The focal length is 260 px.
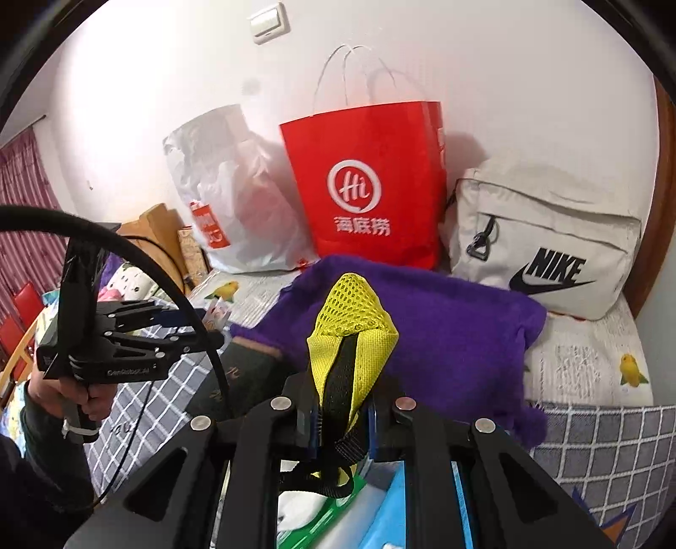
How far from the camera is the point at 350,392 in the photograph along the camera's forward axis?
0.277ft

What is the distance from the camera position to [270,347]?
295 mm

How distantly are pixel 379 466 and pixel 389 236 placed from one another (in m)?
0.316

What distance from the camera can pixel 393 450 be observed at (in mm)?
65

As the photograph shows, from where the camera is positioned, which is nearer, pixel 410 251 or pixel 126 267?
pixel 410 251

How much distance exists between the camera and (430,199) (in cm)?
32.9

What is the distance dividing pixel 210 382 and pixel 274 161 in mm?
489

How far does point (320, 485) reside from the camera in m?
0.082

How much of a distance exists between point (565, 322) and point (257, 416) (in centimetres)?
42.2

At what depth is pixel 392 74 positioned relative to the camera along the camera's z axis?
32.9cm

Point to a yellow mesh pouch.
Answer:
(353, 317)

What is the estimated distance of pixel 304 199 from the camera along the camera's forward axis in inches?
16.87

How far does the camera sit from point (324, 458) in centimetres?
8.0

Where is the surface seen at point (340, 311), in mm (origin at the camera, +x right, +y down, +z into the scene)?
(-1, 9, 100)

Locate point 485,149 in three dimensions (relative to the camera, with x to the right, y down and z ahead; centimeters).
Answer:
(24.8, -24.0, 35.8)

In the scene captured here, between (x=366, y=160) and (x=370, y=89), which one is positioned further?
(x=370, y=89)

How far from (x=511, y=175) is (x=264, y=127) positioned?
19.74 inches

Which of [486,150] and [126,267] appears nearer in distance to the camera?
[486,150]
